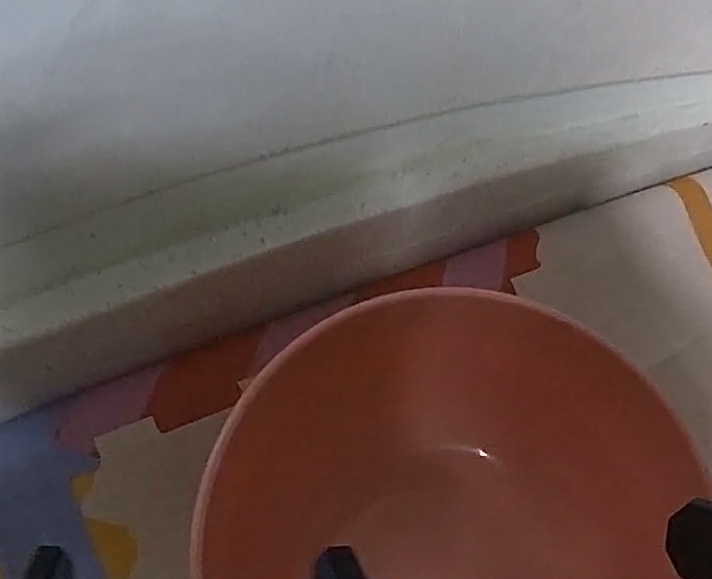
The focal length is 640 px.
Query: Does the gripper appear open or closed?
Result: It appears to be open, as the dark tips at the edges of the view are spread apart.
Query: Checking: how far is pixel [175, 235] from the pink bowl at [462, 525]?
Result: approx. 108 millimeters
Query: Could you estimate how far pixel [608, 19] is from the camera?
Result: approx. 198 millimeters
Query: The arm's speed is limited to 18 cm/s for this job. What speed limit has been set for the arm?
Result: The arm's speed limit is 18 cm/s.
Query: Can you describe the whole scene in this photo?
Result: A round, empty, pinkish-orange bowl sits on a surface with a colourful pattern of beige, red, pink, blue and yellow patches. Behind it is a pale, slightly marked wall or panel with a ledge along its bottom edge. Small dark tips poke in at the bottom and right edges of the picture.
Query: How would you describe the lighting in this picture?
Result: The lighting is rather dim, with a small bright glint on one shiny surface.
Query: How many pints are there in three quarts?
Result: Six pints
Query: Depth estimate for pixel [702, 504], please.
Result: approx. 119 millimeters
